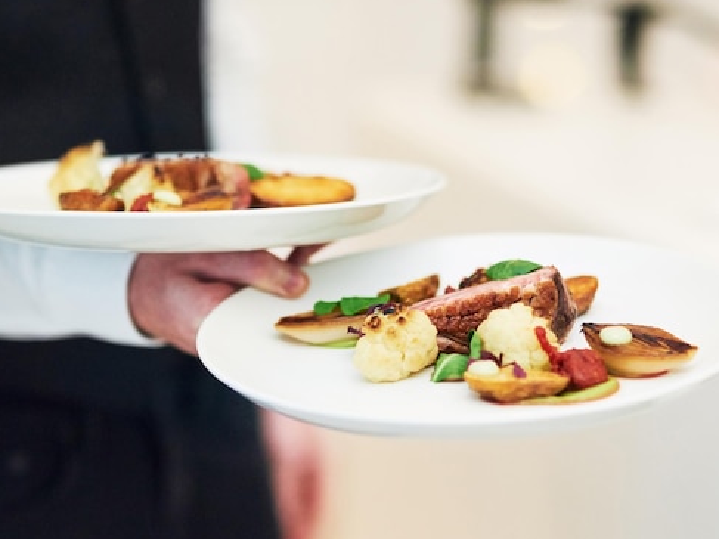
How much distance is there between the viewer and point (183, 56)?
109 cm

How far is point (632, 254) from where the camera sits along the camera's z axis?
672 millimetres

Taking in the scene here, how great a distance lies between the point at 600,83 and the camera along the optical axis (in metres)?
1.83

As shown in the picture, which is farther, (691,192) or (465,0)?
(465,0)

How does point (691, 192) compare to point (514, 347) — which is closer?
point (514, 347)

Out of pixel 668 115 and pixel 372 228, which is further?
pixel 668 115

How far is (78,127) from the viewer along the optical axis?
40.6 inches

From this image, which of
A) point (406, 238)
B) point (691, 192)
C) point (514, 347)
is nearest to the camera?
point (514, 347)

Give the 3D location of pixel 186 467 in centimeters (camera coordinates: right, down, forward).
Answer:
(-18, 21, 114)

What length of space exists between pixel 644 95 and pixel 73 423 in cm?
104

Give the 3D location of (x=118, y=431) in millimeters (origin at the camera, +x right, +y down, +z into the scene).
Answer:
(-243, 164, 1083)

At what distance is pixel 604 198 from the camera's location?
4.14ft

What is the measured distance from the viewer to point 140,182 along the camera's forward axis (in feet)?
2.23

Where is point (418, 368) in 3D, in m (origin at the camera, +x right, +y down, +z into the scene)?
(0.03, 0.05, 0.56)

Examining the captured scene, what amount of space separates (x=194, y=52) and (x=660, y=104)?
33.7 inches

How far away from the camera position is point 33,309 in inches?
30.8

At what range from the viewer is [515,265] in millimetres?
606

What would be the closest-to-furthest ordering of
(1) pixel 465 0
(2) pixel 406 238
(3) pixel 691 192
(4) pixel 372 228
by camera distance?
(4) pixel 372 228, (3) pixel 691 192, (2) pixel 406 238, (1) pixel 465 0

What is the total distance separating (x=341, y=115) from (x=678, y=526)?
138 cm

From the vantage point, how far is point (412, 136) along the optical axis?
166cm

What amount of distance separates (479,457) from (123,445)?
486 millimetres

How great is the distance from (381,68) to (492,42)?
509 millimetres

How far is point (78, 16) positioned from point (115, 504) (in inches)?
18.9
